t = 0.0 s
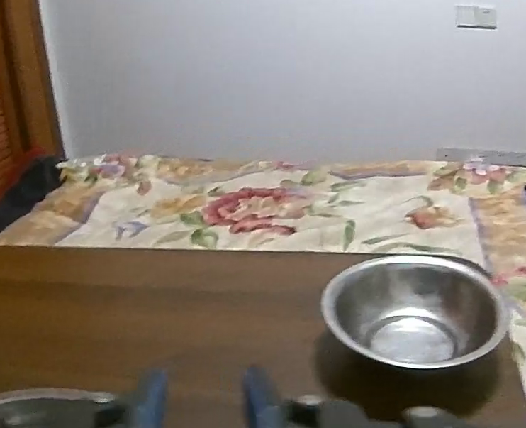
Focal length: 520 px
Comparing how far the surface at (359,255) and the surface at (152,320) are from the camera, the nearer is the surface at (152,320).
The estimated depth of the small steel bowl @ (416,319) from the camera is 39.4 cm.
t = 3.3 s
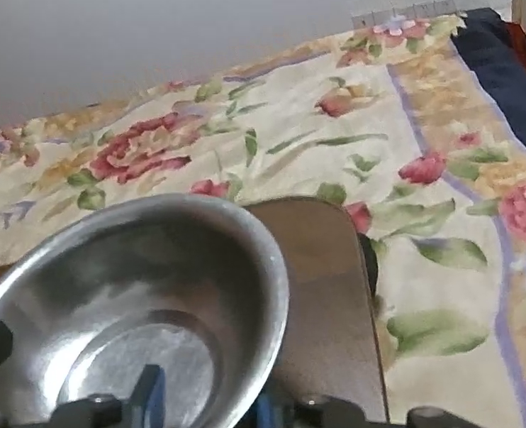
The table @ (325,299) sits 23.8 cm from the camera.
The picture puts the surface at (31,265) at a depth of 19.2 cm.
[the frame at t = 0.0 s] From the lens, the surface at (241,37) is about 223.1 cm away.
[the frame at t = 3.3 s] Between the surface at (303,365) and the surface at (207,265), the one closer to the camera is the surface at (207,265).
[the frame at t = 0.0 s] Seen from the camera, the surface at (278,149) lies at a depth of 240.0 cm.
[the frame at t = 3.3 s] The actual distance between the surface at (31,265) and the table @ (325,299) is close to 13.0 cm.
